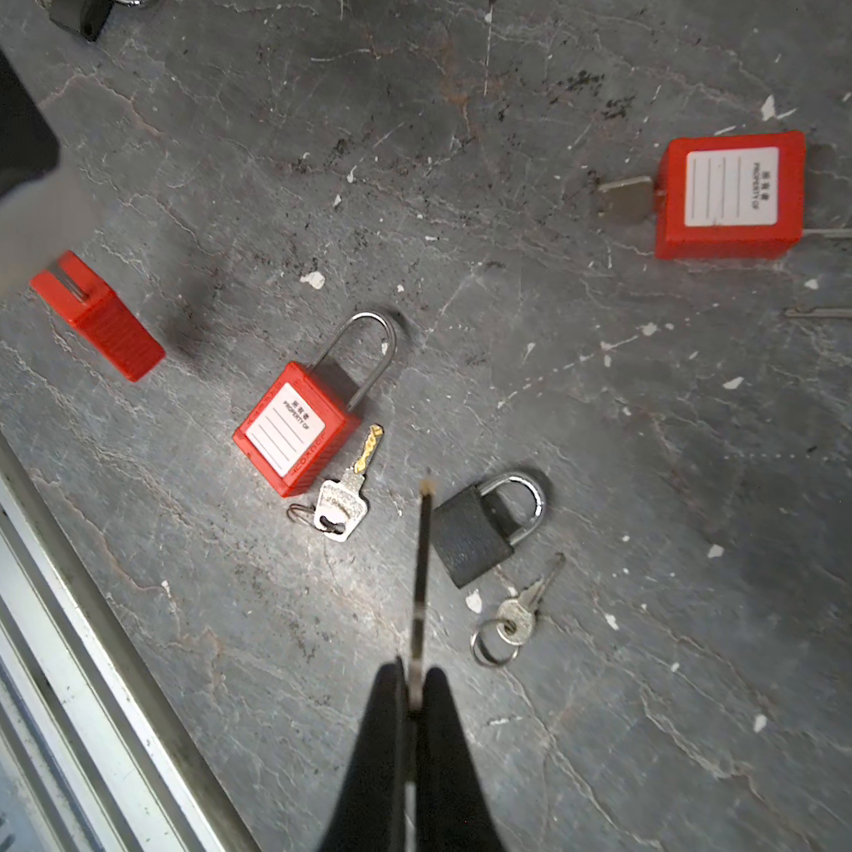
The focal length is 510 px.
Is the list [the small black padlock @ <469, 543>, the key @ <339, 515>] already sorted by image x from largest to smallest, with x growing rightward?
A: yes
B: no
A
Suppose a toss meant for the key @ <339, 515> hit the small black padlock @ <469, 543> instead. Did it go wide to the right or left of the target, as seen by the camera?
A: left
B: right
B
